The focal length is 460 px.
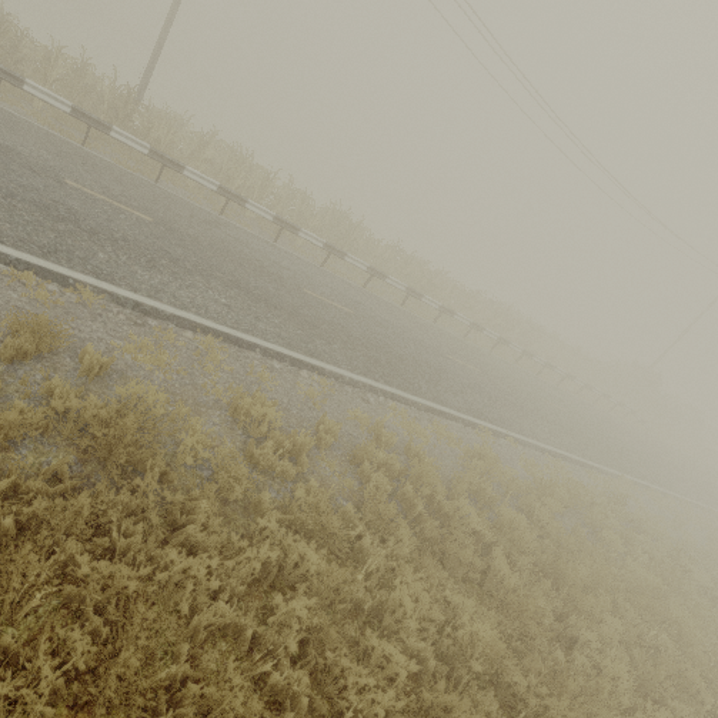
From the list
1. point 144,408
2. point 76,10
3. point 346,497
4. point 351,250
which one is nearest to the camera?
point 144,408

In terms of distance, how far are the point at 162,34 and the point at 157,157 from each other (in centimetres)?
711

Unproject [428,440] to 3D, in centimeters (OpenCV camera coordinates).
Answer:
(145, 170, 959)

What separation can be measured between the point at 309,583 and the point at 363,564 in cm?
127

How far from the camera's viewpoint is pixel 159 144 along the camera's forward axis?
1458 cm

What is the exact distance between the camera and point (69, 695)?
322 cm

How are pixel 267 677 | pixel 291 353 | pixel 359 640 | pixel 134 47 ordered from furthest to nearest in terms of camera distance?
1. pixel 134 47
2. pixel 291 353
3. pixel 359 640
4. pixel 267 677

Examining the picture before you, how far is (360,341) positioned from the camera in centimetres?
1180

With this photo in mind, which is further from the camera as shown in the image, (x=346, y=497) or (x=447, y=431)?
(x=447, y=431)

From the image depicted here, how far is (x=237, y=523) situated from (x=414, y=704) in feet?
8.38

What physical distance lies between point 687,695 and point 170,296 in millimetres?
10814

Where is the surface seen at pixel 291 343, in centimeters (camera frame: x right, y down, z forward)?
(-140, -33, 944)

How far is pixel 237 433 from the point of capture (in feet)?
20.9

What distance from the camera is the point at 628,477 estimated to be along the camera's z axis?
56.5 ft

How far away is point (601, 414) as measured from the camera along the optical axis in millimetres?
25235

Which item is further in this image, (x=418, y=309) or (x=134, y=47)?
(x=134, y=47)

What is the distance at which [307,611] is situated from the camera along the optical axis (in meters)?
4.31

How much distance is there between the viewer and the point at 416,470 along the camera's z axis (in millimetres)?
7296

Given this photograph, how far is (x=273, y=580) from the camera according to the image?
5.02 m

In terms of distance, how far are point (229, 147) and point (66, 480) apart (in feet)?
54.6
